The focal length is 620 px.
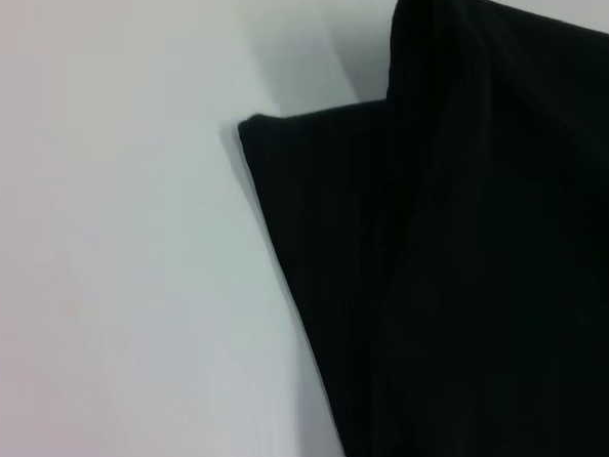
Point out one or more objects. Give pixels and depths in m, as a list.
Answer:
- black shirt (460,286): 0.248 m

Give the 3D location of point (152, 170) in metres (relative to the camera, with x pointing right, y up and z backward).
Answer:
(-0.061, 0.023, -0.248)

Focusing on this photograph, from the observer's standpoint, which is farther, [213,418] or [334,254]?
[334,254]

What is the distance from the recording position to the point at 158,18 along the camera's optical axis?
11.11 inches

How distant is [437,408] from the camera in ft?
0.74

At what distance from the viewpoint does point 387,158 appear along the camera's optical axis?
0.27 meters

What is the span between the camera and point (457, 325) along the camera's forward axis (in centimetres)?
24.1

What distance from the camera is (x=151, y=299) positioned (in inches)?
8.86

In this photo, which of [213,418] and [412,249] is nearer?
[213,418]

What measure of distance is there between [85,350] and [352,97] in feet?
0.53

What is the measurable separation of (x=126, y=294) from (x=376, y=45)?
6.89 inches

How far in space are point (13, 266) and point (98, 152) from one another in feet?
0.18

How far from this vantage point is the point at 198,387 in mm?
216

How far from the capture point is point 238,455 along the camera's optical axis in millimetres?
210

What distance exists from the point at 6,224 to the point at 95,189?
3.4cm

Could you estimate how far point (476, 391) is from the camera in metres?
0.23

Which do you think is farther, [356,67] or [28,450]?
[356,67]

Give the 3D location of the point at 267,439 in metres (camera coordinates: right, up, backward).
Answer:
(-0.013, -0.073, -0.215)
